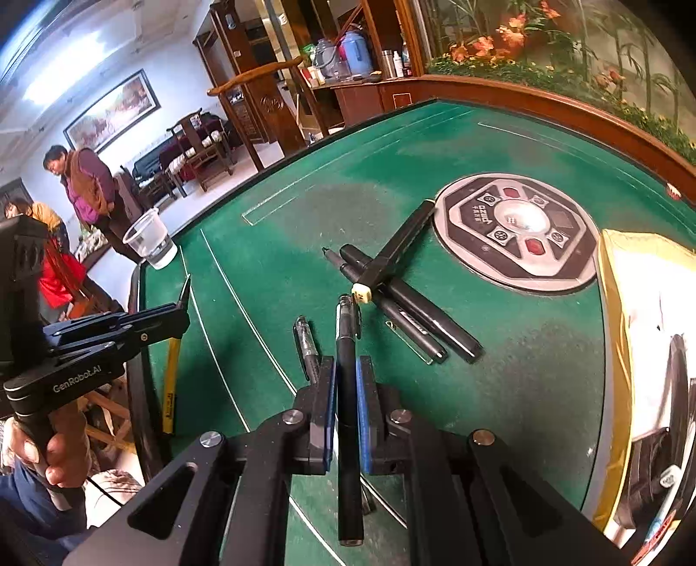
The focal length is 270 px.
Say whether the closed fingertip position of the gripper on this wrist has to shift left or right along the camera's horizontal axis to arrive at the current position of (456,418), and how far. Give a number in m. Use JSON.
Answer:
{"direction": "right", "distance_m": 0.064}

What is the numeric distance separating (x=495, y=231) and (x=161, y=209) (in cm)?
388.7

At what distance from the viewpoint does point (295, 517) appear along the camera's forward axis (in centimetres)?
11.8

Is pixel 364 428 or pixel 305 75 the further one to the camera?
pixel 305 75

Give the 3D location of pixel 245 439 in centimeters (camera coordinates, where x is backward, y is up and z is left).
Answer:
(-7.1, -4.6, 3.2)

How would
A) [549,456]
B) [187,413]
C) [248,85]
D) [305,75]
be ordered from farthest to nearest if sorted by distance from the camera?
[305,75], [248,85], [187,413], [549,456]

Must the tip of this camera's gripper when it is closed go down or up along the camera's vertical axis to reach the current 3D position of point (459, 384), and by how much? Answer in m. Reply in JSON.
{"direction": "down", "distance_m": 0.020}

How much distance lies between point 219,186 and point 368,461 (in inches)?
122.03

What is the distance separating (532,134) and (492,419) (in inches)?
19.95

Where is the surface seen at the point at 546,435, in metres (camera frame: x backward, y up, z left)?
(-0.111, -0.086, -0.121)

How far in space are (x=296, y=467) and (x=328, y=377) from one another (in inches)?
1.63

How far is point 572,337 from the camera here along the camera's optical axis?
0.463 feet

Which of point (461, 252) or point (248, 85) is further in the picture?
point (248, 85)

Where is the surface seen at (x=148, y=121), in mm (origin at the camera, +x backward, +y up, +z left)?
(-2823, 2858, 3308)

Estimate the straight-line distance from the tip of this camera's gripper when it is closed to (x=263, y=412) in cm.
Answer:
8.5

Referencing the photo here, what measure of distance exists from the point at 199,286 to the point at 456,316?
27.1cm

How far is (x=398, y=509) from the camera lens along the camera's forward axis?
0.111 m

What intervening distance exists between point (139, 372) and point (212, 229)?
23.9 cm

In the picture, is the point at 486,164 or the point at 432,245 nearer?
the point at 432,245

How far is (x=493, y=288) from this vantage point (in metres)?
0.185

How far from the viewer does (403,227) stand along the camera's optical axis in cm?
22.2

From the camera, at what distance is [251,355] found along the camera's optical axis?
20.1 cm

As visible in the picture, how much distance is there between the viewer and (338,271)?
0.236 m

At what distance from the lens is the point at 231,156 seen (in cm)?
289.1

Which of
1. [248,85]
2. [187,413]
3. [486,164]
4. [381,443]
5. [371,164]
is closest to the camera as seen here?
[381,443]

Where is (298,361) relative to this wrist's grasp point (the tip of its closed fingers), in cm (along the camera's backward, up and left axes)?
(-6.0, -1.3, 3.6)

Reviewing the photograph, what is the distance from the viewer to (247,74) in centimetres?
76.2
